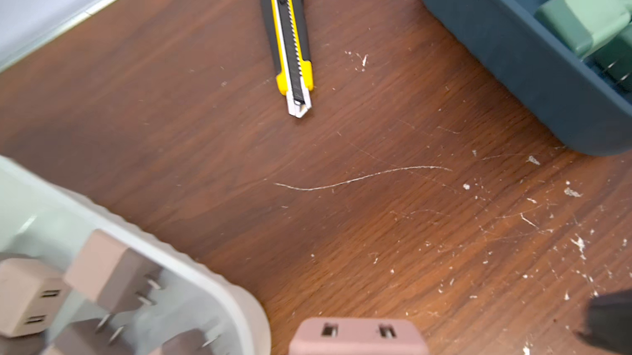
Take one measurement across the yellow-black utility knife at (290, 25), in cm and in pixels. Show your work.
Physical span ≈ 3.5 cm
Opposite edges: (265, 28), (306, 24)
Span in the image = √((306 - 265)² + (28 - 24)²) = 41 px
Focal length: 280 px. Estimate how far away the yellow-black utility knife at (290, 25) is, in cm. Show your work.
Depth = focal length × physical span / span in the image = 280 × 3.5 / 41 = 23.9 cm
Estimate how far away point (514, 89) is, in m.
0.220
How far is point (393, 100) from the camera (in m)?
0.238
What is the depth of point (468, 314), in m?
0.202
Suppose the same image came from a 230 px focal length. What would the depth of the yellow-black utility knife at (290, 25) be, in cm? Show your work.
Depth = focal length × physical span / span in the image = 230 × 3.5 / 41 = 19.6 cm
